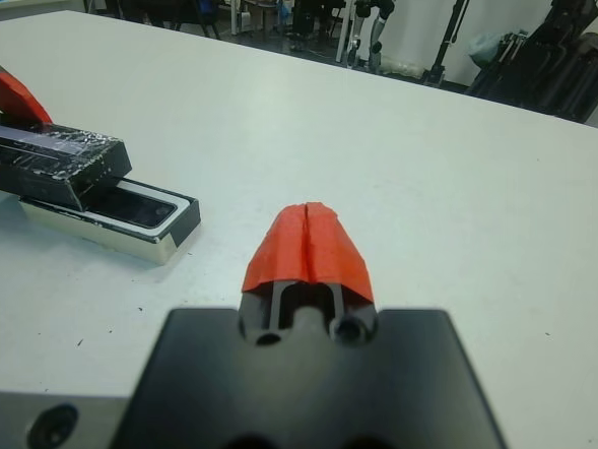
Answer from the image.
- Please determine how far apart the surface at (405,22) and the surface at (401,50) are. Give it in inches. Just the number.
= 8.6
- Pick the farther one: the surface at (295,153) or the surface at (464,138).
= surface at (464,138)
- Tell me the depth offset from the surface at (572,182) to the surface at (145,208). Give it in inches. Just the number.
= -5.8
